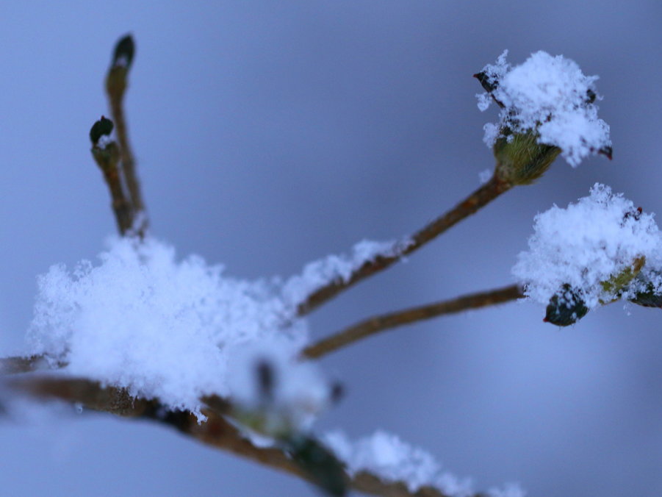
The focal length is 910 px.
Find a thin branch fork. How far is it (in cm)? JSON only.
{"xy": [409, 317], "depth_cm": 11.0}
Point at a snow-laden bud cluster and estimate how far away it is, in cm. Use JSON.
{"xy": [605, 254], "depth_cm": 9.7}
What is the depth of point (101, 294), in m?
0.104
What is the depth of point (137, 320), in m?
0.101
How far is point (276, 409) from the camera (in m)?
0.074
